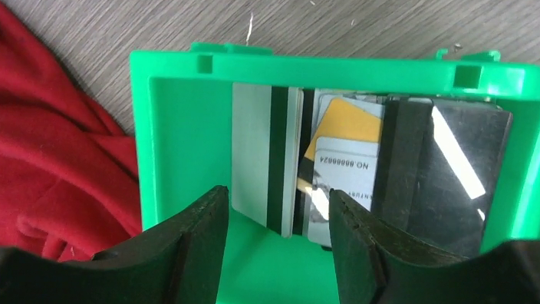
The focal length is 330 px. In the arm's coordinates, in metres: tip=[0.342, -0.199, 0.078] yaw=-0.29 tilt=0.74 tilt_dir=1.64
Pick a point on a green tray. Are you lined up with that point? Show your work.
Green tray: at (277, 296)
Going straight down, the gripper lands at: (297, 175)
Error right in the picture ≈ 0.001 m
Error up in the picture ≈ -0.047 m
Picture right, in the arm's axes = (cos(yaw), sin(yaw)) = (cos(-0.29), sin(-0.29)) = (0.958, -0.286)
Picture up, in the arm's axes = (-sin(yaw), cos(yaw)) = (0.286, 0.958)
Move = error right * picture right + error up * picture up = 0.001 * (0.958, -0.286) + (-0.047) * (0.286, 0.958) = (-0.012, -0.045) m
Goal = tip + move = (0.342, -0.199) + (-0.012, -0.045) = (0.330, -0.244) m
Distance to move = sqrt((-0.012)^2 + (-0.045)^2) = 0.047 m
Lined up (within 0.02 m)? 0.047 >= 0.02, so no
